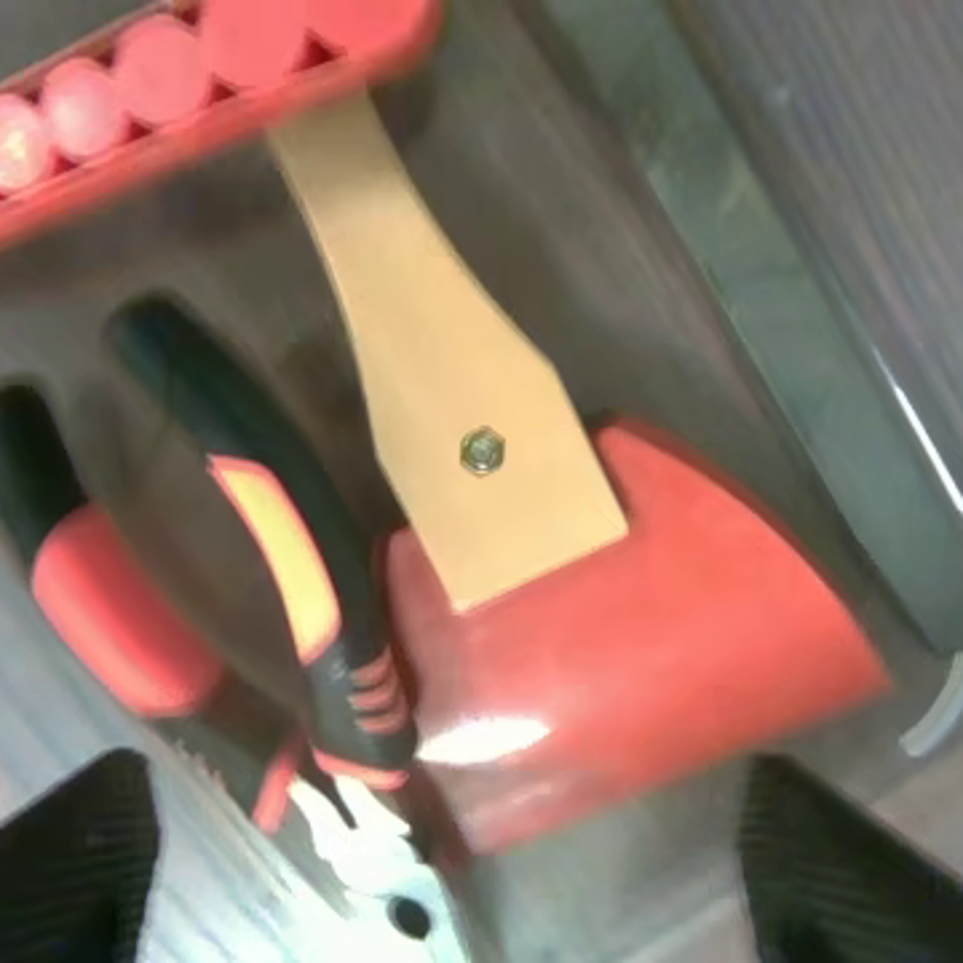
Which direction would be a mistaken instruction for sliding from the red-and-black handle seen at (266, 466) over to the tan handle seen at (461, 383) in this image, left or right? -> left
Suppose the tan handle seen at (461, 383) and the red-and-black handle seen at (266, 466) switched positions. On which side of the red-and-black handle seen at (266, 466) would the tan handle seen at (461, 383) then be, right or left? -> left
